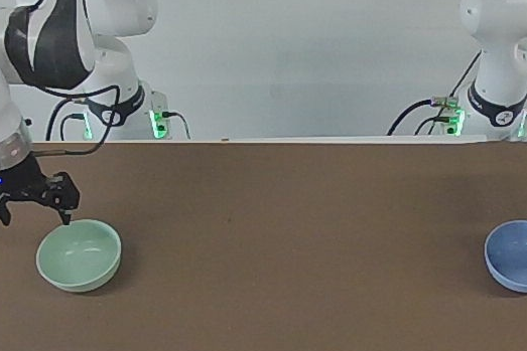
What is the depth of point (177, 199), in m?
1.16
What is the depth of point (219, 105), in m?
1.95
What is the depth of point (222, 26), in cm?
173.2
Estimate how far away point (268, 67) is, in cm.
184.4
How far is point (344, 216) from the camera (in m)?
1.14
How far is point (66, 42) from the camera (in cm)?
76.2
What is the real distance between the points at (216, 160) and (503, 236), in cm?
56.1
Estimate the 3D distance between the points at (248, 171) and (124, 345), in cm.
42.0
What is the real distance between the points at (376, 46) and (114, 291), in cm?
115.1
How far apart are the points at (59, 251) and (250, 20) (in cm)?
96.7
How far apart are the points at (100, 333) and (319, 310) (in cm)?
35.5
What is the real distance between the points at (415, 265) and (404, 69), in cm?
98.4
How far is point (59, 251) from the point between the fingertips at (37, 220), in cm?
8.8
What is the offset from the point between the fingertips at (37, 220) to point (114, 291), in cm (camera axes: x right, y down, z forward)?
10.2, 11.4, 5.9
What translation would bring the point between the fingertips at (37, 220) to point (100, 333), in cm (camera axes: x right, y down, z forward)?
9.4, 18.0, 1.3
